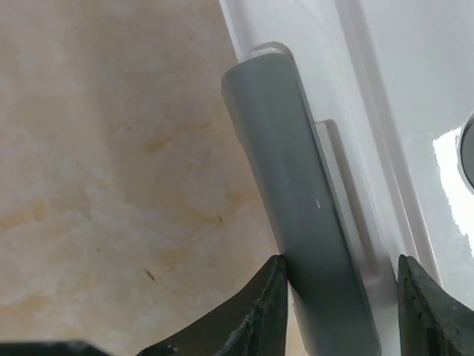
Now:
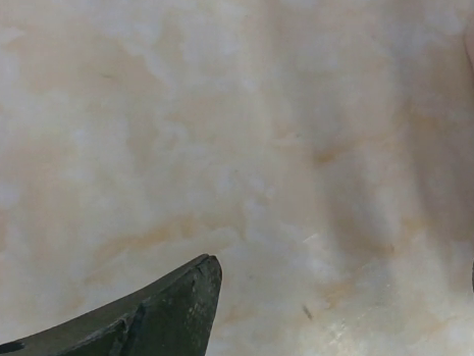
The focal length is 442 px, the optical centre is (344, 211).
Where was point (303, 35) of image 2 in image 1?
[126, 41]
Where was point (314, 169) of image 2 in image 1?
[146, 157]
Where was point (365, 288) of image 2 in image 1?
[199, 252]
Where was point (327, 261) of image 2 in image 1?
[164, 233]
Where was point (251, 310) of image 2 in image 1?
[101, 276]
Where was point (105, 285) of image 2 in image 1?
out of view
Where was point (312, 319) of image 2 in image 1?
[155, 281]
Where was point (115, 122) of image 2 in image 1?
out of view
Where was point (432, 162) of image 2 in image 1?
hidden
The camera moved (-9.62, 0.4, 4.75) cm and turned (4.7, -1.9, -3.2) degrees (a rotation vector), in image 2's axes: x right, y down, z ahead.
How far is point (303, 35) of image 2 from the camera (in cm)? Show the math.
Same point in image 1: (126, 41)
Lens distortion: small
Corrected for the turn = (126, 41) rotated by (-4.7, 1.9, 3.2) degrees = (158, 73)
Shift in x = 158 - 303 = -145 px
Pixels from centre = 158 - 344 = -186 px
Depth = (focal length * move right - pixels from centre * move ahead) / shift = (442 * (-9.62) - (-186) * 4.75) / (-145) = (-4252.04 - (-883.5)) / (-145) = -3368.54 / (-145) = 23.2 cm
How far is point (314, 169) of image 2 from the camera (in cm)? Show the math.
Same point in image 1: (146, 157)
Lens distortion: small
Corrected for the turn = (146, 157) rotated by (-4.7, 1.9, 3.2) degrees = (167, 184)
Shift in x = 167 - 314 = -147 px
Pixels from centre = 167 - 344 = -177 px
Depth = (focal length * move right - pixels from centre * move ahead) / shift = (442 * (-9.62) - (-177) * 4.75) / (-147) = (-4252.04 - (-840.75)) / (-147) = -3411.29 / (-147) = 23.2 cm
